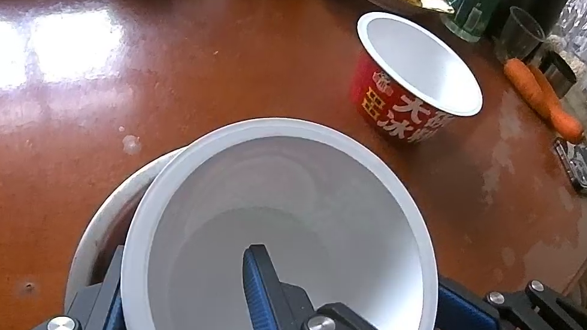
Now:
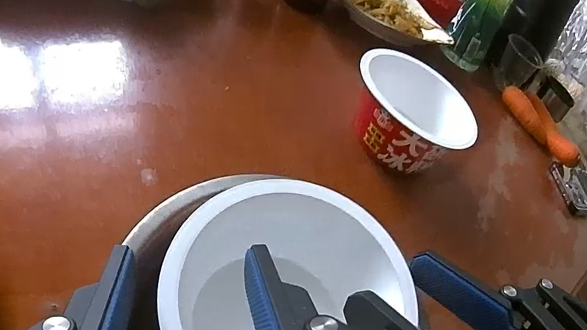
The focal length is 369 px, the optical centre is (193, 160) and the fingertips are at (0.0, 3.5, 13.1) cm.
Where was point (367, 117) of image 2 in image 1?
[366, 81]
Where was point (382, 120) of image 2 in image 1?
[382, 84]
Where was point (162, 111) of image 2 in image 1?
[146, 78]
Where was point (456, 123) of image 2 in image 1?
[459, 90]
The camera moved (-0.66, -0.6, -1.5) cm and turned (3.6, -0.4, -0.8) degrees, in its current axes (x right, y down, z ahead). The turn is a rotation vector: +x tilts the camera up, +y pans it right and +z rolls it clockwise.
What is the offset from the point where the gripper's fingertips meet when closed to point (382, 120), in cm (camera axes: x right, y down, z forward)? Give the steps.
Same point in image 1: (382, 84)
Lens distortion: too large to triangulate
Estimated depth ≈ 23.0 cm
Right of the camera ≈ 13.0 cm
Down from the camera ≈ -2.8 cm
Offset = (right, down, depth) − fingertips = (13.0, -2.8, 23.0) − (0.0, 3.5, 13.1) = (13.0, -6.3, 9.9) cm
If I closed now, would that point be between the fingertips? no
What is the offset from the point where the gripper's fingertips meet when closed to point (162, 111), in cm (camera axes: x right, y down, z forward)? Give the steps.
Same point in image 1: (146, 78)
Lens distortion: small
Without the rotation = (146, 78) rotated by (-3.6, 0.4, 0.8) degrees = (150, 101)
Parallax in x = 150 − 162 = -12 px
Pixels from centre = 150 − 193 = -43 px
Depth = (focal length × move right − pixels from centre × move ahead) ÷ parallax = (369 × (-0.66) − (-43) × (-1.5)) ÷ (-12) = (-243.54 − 64.5) ÷ (-12) = -308.04 ÷ (-12) = 25.7 cm
Right of the camera = (x − centre x) × depth ÷ focal length = (162 − 193) × 25.7 ÷ 369 = -2.2 cm
Down from the camera = (y − centre y) × depth ÷ focal length = (111 − 160) × 25.7 ÷ 369 = -3.4 cm
Offset = (right, down, depth) − fingertips = (-2.2, -3.4, 25.7) − (0.0, 3.5, 13.1) = (-2.2, -6.9, 12.6) cm
If I closed now, would that point be between the fingertips? no
